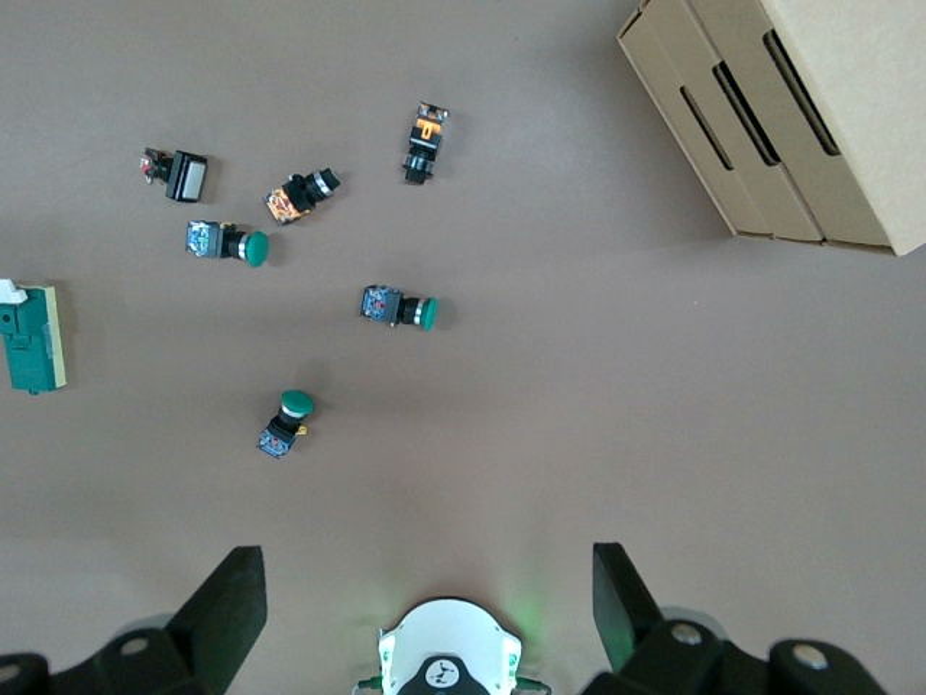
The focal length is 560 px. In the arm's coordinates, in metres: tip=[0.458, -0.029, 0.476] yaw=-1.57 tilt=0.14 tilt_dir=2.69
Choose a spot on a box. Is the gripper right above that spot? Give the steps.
Box: pixel (792, 102)
Where the gripper would land: (477, 300)
Offset right in the image ≈ 0.213 m
Offset up in the image ≈ 0.165 m
Image right, in the arm's axes = (cos(yaw), sin(yaw)) = (cos(-1.57), sin(-1.57)) = (0.001, -1.000)
Image up, in the arm's axes = (-sin(yaw), cos(yaw)) = (1.000, 0.001)
Move = offset right × image right + offset up × image up = 0.213 × (0.001, -1.000) + 0.165 × (1.000, 0.001) = (0.165, -0.213) m
Goal = tip + move = (0.458, -0.029) + (0.165, -0.213) = (0.623, -0.242) m
Distance to move = √(0.165² + (-0.213)²) = 0.269 m
Lined up (within 0.02 m)? 0.269 ≥ 0.02, so no
